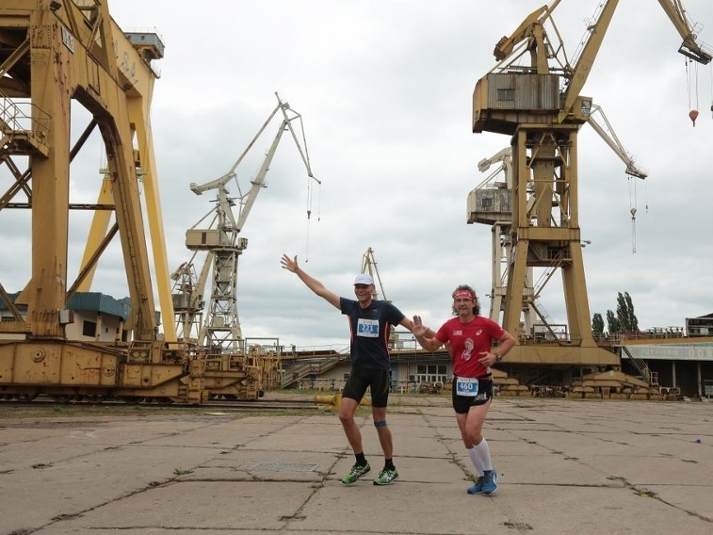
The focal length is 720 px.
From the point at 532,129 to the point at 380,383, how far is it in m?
34.7

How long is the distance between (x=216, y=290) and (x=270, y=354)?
2713cm

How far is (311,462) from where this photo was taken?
7607mm

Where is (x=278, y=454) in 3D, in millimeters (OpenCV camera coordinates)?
(-893, 2140, 8205)

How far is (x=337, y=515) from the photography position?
4640 millimetres

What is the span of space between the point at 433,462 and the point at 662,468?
2.44 metres

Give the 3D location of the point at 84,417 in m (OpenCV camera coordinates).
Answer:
(-5.32, 2.94, 14.08)

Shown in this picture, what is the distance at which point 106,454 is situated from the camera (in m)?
7.80

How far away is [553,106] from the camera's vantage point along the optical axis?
37913mm

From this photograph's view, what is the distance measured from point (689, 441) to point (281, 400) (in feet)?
51.8

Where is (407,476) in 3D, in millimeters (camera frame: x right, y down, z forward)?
(474, 1942, 6653)

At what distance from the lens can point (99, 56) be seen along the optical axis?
2328cm

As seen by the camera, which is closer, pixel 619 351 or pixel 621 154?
pixel 619 351

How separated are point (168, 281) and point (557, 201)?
21.2 metres

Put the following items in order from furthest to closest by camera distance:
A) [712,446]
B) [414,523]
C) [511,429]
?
[511,429] → [712,446] → [414,523]

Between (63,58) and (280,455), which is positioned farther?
(63,58)

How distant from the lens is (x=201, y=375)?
68.3ft

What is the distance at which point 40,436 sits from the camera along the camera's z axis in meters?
9.64

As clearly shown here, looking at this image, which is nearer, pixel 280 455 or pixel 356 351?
pixel 356 351

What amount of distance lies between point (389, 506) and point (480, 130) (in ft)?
122

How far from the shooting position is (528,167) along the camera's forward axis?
129 feet

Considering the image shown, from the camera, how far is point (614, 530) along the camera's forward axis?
4.29m

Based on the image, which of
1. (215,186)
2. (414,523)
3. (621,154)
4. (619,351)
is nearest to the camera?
(414,523)
